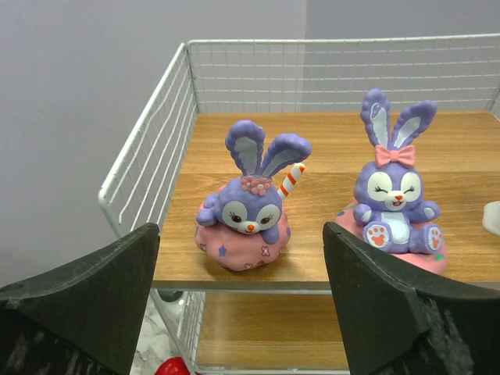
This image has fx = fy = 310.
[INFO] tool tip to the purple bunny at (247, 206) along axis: 8 mm
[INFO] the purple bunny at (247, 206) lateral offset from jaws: 4 mm to the right
